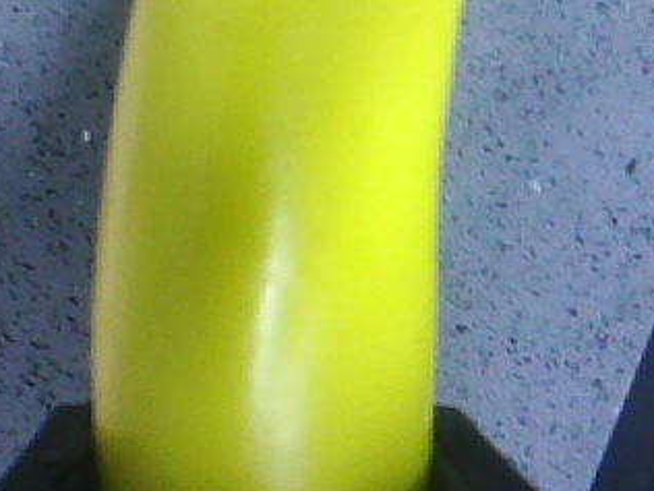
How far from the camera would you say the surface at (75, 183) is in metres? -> ~0.237 m
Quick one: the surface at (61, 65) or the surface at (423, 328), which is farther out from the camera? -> The surface at (61, 65)
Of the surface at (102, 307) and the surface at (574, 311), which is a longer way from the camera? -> The surface at (574, 311)
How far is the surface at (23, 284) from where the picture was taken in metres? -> ~0.231 m
